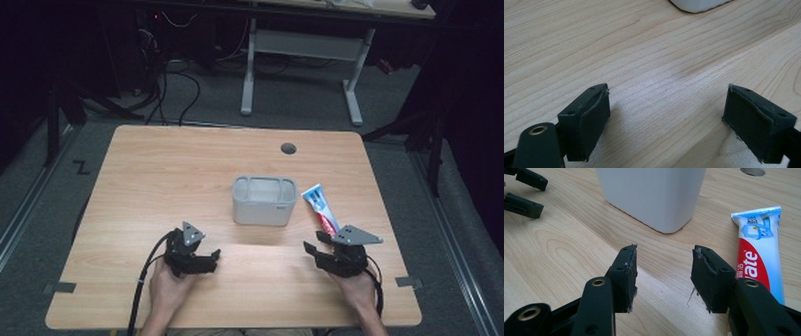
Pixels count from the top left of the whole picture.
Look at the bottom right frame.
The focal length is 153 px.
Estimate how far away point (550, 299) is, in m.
0.150
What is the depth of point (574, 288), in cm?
15.7
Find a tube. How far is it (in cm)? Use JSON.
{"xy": [759, 252], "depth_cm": 14.4}
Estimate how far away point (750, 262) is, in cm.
13.8
